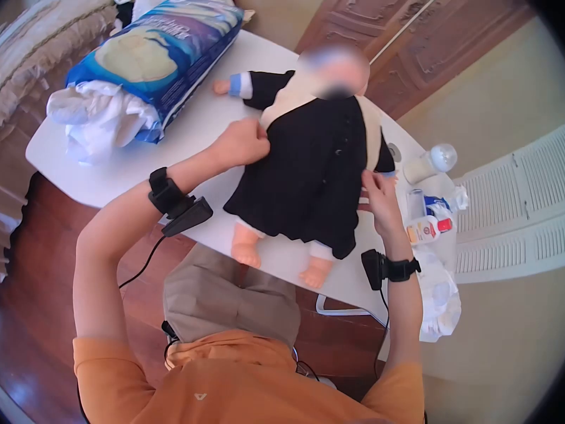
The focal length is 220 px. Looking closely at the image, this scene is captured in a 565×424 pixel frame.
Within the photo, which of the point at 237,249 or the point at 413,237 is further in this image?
the point at 413,237

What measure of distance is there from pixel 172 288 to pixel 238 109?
432 millimetres

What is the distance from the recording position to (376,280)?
336 mm

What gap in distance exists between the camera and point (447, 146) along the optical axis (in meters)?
0.41

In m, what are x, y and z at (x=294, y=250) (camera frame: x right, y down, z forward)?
(0.019, 0.060, 0.342)

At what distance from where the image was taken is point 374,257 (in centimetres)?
32.9

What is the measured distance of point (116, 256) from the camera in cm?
18.9

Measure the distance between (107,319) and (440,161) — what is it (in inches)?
26.80

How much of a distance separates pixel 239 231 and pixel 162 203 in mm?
119

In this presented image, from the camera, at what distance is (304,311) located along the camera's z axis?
3.543 feet

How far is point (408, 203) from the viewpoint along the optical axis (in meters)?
0.50

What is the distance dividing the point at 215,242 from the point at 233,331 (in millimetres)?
210

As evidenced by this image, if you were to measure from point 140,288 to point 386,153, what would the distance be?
1053 mm

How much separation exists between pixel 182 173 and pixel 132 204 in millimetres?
71

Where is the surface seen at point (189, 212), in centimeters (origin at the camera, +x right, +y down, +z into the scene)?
(-11.6, 0.1, 25.5)

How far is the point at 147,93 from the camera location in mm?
205

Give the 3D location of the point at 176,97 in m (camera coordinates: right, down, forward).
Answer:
(-0.154, -0.170, 0.260)

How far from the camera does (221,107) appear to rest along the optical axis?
1.242 feet

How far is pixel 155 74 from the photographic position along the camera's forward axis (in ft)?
0.67
